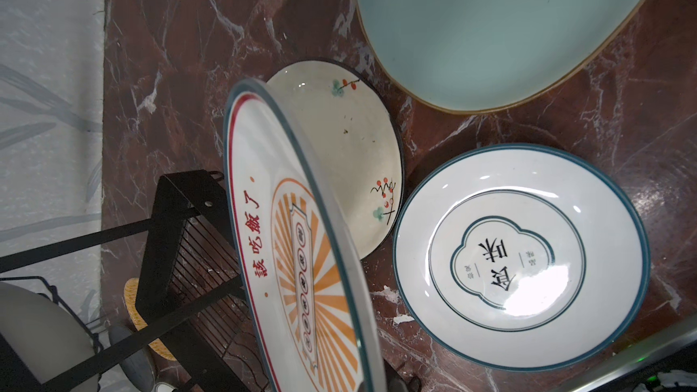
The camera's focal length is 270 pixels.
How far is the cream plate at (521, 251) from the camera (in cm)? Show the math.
Real span ≈ 19.7 cm
Opposite edges: (521, 144), (521, 370)
Span in pixels = 370 - 144 = 226 px
Distance from the camera = focal length * real span / span in pixels = 270 * 19.7 / 226 = 23.5 cm
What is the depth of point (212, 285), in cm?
47.4
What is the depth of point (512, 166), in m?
0.218
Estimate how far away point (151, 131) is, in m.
0.410
